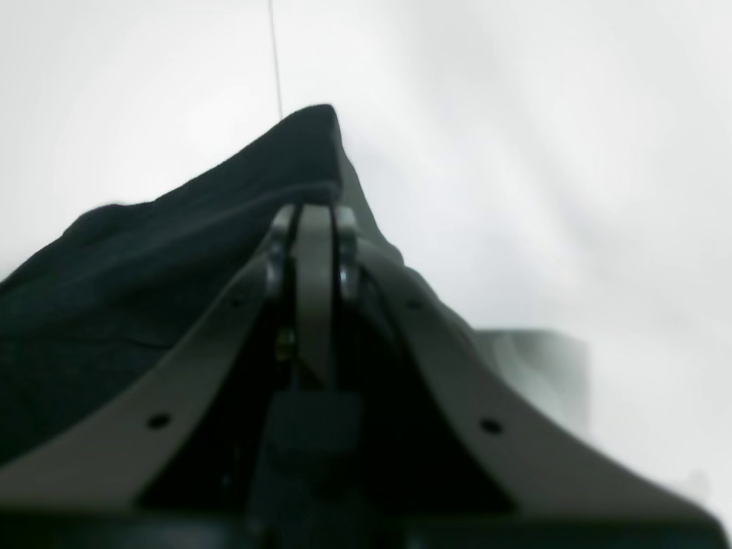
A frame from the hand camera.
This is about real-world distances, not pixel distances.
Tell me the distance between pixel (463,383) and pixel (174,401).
4.4 cm.
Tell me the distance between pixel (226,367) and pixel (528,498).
4.7 cm.
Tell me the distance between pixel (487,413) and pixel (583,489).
1.5 cm.
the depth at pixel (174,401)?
6.0 cm.
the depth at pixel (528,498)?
4.9 cm.
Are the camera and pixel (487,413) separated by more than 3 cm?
Yes.
